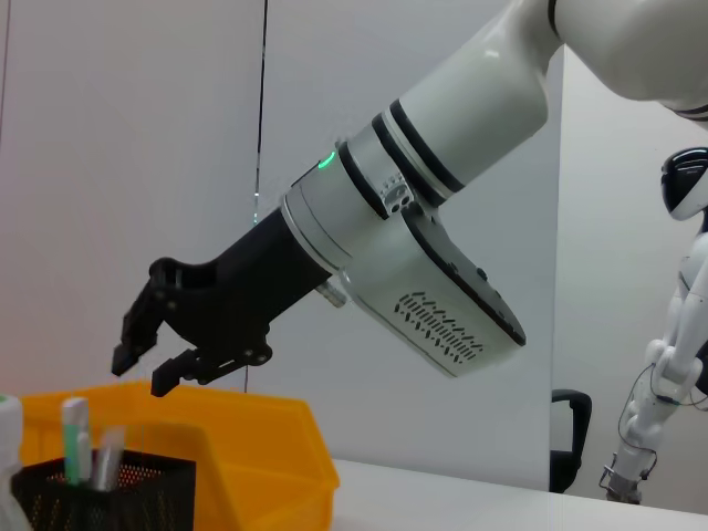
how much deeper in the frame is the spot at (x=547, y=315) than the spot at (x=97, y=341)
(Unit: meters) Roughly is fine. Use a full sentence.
From the viewpoint, the spot at (x=547, y=315) is farther than the spot at (x=97, y=341) by approximately 0.12 m.
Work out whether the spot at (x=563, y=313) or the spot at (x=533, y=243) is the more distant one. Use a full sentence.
Given the spot at (x=563, y=313) and the spot at (x=533, y=243), the farther one from the lens is the spot at (x=563, y=313).
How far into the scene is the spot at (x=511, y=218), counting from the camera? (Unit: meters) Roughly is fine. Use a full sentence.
The camera is separated from the spot at (x=511, y=218) by 0.80 m.
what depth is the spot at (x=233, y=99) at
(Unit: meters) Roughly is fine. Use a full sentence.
The z-distance from the camera to the spot at (x=233, y=99) is 0.86 m.
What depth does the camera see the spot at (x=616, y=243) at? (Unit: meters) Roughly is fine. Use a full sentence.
The spot at (x=616, y=243) lies at roughly 2.37 m from the camera.
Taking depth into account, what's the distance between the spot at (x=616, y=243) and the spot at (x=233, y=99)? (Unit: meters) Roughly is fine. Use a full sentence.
The spot at (x=616, y=243) and the spot at (x=233, y=99) are 1.87 m apart.
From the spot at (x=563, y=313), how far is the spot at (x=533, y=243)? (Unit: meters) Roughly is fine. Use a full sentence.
Measured in 3D, the distance from the spot at (x=563, y=313) to the spot at (x=533, y=243) is 1.72 m.
